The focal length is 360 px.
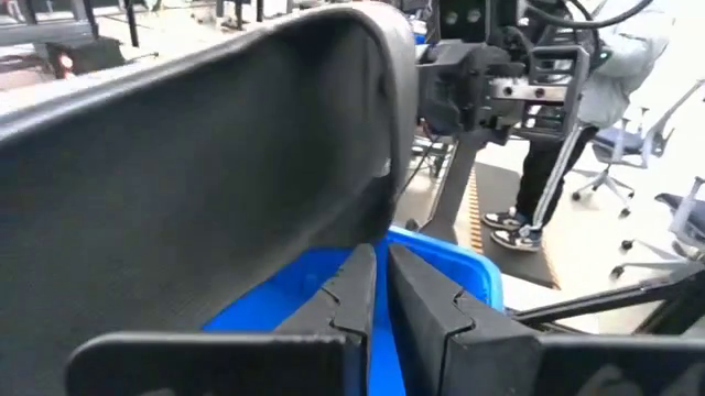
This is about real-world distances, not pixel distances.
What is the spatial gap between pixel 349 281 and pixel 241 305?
58.6 centimetres

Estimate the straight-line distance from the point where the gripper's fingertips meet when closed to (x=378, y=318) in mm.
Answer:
525

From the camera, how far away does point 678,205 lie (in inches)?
80.51

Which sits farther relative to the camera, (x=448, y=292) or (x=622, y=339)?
(x=448, y=292)

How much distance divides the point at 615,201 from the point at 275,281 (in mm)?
3379

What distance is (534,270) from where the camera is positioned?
2.17 m

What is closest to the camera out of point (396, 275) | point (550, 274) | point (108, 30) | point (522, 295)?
point (396, 275)

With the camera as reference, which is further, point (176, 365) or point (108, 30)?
point (108, 30)

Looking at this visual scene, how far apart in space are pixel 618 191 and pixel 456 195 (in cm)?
311.9

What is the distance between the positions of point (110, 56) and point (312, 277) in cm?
348.2

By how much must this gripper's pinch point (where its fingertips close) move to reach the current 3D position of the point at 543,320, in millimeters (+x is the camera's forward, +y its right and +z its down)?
(480, 305, 180)

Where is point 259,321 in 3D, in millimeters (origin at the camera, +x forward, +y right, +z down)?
(587, -157, 199)

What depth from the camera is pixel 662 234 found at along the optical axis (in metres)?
2.60

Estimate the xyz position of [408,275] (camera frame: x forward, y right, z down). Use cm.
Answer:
(8.2, 1.2, 1.7)

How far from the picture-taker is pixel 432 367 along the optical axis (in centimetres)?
6.6

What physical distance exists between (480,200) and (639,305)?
2.07 m

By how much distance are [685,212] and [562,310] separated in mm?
2076

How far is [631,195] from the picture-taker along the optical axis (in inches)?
117.72

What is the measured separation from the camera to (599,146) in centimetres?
302.0

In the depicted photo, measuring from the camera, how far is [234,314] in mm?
592

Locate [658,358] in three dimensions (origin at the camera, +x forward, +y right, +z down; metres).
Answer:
(0.036, 0.031, 0.016)

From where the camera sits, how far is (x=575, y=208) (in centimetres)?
288.0

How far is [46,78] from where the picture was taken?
9.686 feet

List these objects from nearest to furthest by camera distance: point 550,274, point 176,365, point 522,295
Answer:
point 176,365, point 522,295, point 550,274

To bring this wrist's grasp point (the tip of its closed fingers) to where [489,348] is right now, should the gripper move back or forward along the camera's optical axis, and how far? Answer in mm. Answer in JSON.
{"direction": "back", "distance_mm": 65}

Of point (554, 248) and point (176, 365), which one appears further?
point (554, 248)

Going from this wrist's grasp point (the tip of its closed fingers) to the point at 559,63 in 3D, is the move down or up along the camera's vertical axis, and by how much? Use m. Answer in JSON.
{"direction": "up", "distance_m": 0.129}
